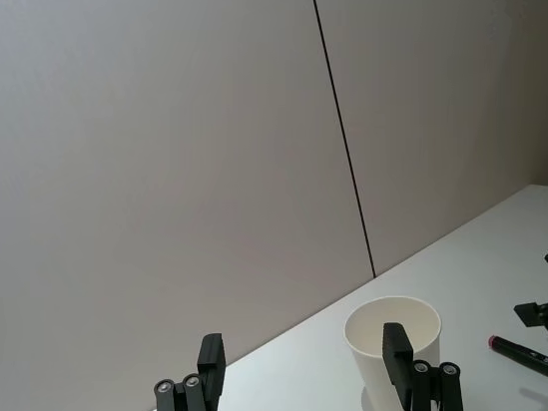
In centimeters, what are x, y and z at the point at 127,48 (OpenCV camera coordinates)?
(-15.3, -16.5, 41.7)

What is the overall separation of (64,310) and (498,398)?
46.0 cm

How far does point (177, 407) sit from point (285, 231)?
403 mm

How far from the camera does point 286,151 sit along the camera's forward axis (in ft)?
1.73

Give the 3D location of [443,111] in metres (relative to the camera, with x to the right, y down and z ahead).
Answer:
(0.282, -0.157, 0.645)

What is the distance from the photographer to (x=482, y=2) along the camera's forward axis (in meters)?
0.64

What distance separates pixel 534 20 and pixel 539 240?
1.338 feet

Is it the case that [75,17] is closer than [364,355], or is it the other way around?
[364,355]

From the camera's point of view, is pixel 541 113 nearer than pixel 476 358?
No

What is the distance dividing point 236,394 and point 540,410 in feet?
1.05

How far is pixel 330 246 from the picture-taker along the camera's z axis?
590mm

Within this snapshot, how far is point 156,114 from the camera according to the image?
442mm

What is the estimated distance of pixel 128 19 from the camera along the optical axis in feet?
1.35

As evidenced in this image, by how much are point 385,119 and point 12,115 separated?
47.2 centimetres

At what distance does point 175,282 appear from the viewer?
48.5 cm

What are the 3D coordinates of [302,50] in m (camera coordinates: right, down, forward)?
(0.038, -0.202, 0.513)

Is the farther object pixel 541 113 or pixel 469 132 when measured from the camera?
pixel 541 113

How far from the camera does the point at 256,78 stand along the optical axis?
1.606 feet

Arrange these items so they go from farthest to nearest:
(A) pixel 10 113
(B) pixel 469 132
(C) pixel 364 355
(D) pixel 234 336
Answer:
(B) pixel 469 132 > (D) pixel 234 336 > (A) pixel 10 113 > (C) pixel 364 355

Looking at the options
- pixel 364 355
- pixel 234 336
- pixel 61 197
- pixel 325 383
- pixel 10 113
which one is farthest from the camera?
pixel 234 336

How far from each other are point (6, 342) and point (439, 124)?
2.171ft

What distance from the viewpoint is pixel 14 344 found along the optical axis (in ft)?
1.35

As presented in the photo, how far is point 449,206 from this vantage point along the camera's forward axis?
0.70m
